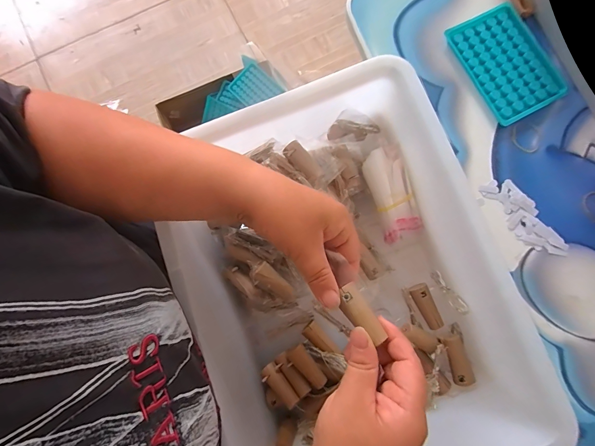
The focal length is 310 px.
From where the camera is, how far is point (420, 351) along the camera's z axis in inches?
14.07

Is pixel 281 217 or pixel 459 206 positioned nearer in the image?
pixel 281 217

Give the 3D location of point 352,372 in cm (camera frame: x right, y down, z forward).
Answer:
(4.1, 11.1, 23.5)

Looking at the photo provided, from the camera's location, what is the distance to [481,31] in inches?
14.30

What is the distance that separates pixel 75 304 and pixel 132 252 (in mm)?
54

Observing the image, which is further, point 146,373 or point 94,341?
point 146,373

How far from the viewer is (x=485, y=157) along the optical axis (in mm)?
349

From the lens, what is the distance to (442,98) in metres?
0.356

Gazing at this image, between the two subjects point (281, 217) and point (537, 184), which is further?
point (537, 184)

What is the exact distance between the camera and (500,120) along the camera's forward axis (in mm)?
353

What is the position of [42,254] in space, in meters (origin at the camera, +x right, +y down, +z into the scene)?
(-0.148, 0.018, 0.180)

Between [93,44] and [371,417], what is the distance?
3.982 feet

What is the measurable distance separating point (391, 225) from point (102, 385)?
295 millimetres

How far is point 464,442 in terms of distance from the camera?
28.1 cm

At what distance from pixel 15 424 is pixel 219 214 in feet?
0.534

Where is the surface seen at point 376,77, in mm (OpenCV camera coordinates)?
(79, -146, 305)

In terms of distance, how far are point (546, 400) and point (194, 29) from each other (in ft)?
3.731

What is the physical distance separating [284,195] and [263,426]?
10.97 inches

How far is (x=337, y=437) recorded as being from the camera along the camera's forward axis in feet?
0.725

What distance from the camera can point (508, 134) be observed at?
1.156ft

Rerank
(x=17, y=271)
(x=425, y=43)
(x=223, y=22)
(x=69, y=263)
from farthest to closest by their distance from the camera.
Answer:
(x=223, y=22), (x=425, y=43), (x=69, y=263), (x=17, y=271)

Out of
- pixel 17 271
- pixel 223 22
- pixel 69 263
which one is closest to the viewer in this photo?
pixel 17 271

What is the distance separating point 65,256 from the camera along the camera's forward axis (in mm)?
189
